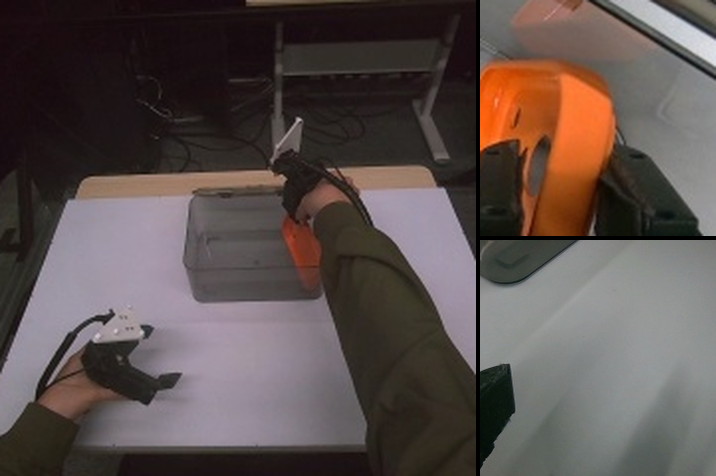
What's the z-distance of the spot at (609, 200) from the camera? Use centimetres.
The z-distance from the camera to the spot at (609, 200) is 8.4 centimeters.
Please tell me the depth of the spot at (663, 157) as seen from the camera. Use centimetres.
Measured from the camera, the spot at (663, 157) is 17.7 centimeters away.
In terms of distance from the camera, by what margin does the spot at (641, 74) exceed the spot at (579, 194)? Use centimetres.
The spot at (641, 74) is more remote from the camera than the spot at (579, 194) by 9.1 centimeters.
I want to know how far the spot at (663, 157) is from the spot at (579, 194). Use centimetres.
Straight-line distance, the spot at (663, 157) to the spot at (579, 194): 9.8 centimeters.
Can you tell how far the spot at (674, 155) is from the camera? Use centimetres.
The spot at (674, 155) is at a depth of 17.8 centimeters.
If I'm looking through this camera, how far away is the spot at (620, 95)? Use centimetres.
The spot at (620, 95) sits 17.2 centimeters from the camera.
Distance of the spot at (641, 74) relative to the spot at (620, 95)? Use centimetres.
A string stretched from the spot at (620, 95) to the spot at (641, 74) would measure 1.1 centimeters.
